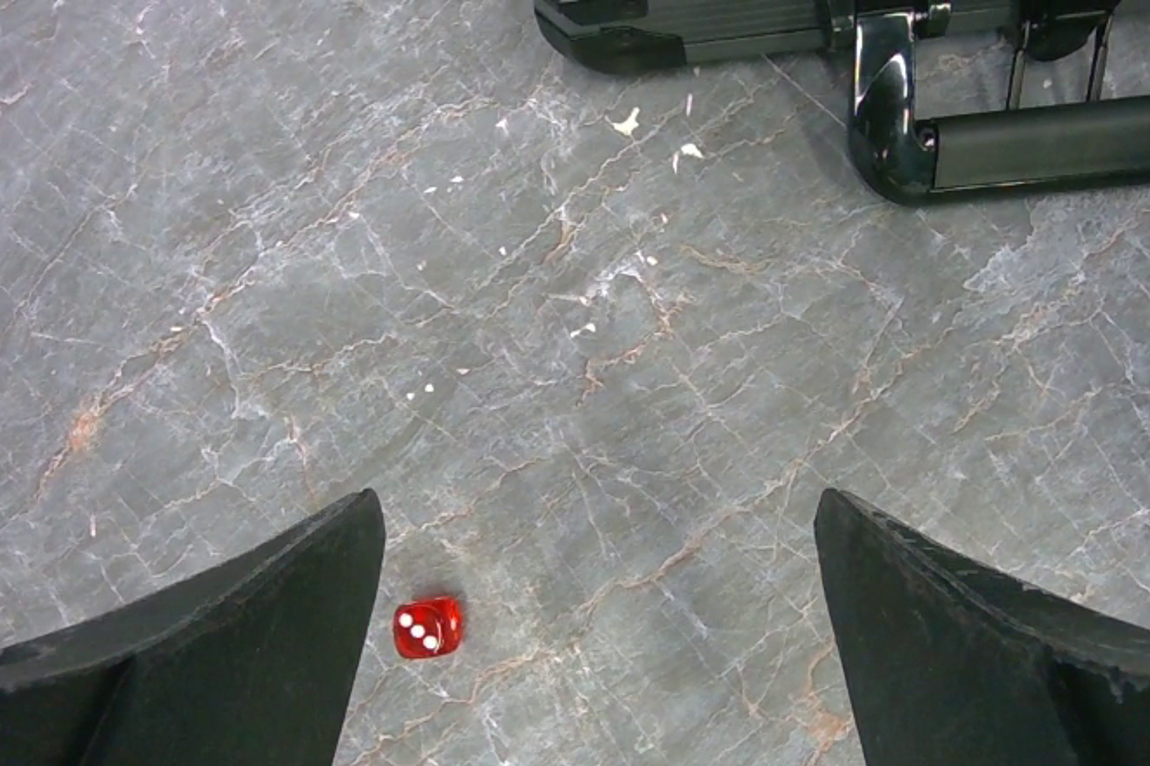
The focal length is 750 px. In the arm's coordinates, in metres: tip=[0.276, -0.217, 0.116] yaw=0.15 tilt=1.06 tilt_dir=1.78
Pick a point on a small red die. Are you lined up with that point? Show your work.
Small red die: pixel (425, 619)
Going straight down, the gripper lands at: (637, 526)
Offset right in the picture ≈ -0.067 m
Offset up in the picture ≈ -0.029 m
Picture right, in the arm's axes = (cos(yaw), sin(yaw)) = (cos(0.15), sin(0.15)) = (0.989, 0.149)
Picture up, in the arm's axes = (-sin(yaw), cos(yaw)) = (-0.149, 0.989)
Move = offset right × picture right + offset up × picture up = -0.067 × (0.989, 0.149) + (-0.029) × (-0.149, 0.989) = (-0.062, -0.039) m
Target = tip + move = (0.276, -0.217) + (-0.062, -0.039) = (0.214, -0.256) m
Length of the move = √((-0.062)² + (-0.039)²) = 0.073 m
Lined up (within 0.02 m)? 0.073 ≥ 0.02, so no
